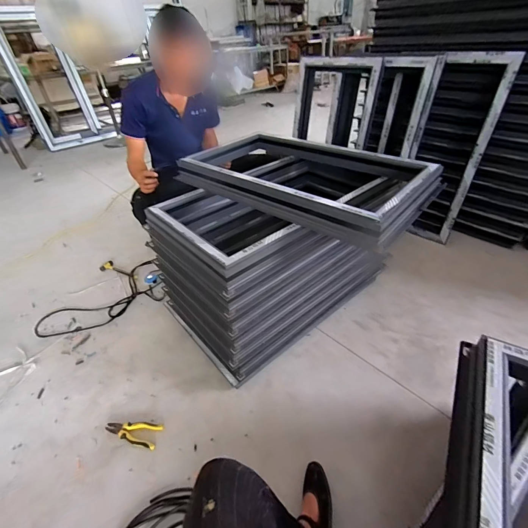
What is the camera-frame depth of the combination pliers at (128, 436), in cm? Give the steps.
Edges: (105, 429), (155, 445)
Actual size parallel to the image plane ≈ 17.5 cm
Apparent size = sqrt((155 - 105)^2 + (445 - 429)^2) = 52 px
Focal length ≈ 300 px
Depth = focal length * actual size / apparent size = 300 * 17.5 / 52 = 101.0 cm
